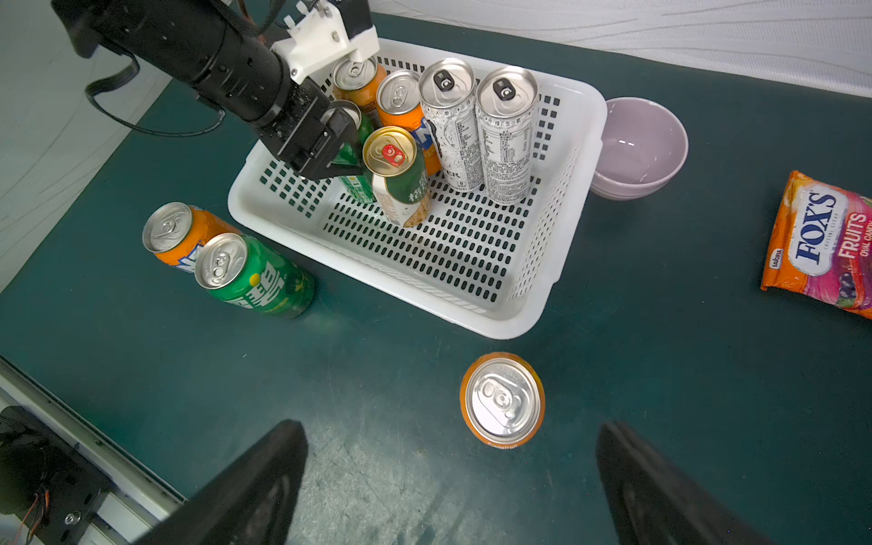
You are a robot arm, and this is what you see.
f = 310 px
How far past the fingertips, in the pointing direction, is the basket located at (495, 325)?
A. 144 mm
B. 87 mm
A

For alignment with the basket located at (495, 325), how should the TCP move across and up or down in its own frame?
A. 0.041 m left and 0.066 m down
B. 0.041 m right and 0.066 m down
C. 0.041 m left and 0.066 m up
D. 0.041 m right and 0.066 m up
B

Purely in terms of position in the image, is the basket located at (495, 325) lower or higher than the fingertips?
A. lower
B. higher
B

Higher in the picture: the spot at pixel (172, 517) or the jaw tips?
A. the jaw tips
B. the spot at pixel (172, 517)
A

